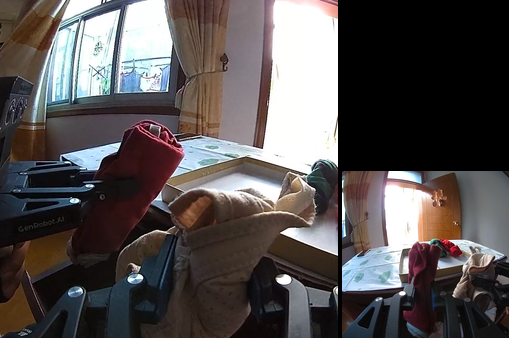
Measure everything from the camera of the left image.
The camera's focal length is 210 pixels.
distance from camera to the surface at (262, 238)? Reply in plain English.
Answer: 0.3 ft from the camera.
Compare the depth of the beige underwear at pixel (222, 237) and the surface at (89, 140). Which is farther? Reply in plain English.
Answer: The surface at (89, 140), I'd say.
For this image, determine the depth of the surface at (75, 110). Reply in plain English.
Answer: I'd say 5.6 ft.
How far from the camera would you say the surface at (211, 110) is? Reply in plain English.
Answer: I'd say 4.0 ft.
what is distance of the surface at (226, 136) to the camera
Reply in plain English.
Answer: 4.2 ft.
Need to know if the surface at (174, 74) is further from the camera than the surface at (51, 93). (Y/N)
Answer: N.
